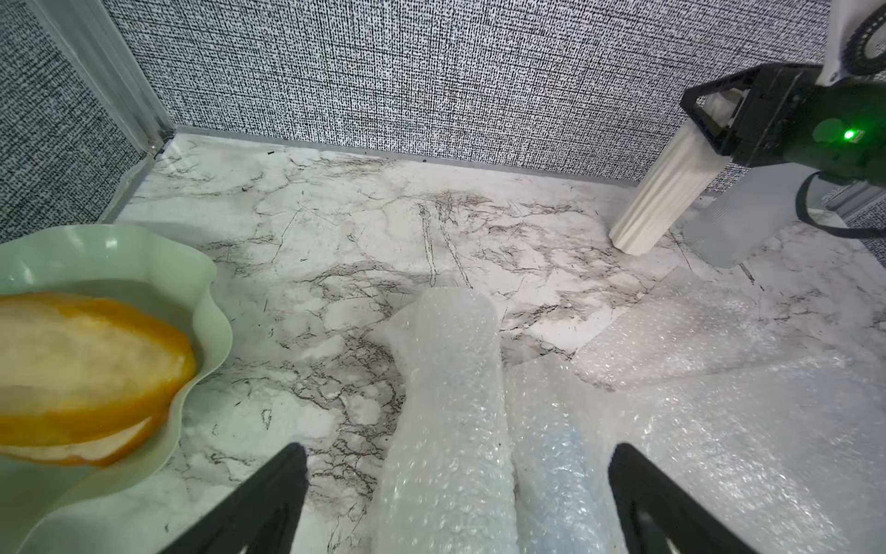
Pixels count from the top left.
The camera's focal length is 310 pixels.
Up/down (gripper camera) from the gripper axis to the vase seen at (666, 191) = up
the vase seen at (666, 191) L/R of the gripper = right
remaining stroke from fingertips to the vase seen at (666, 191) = 11.4 inches
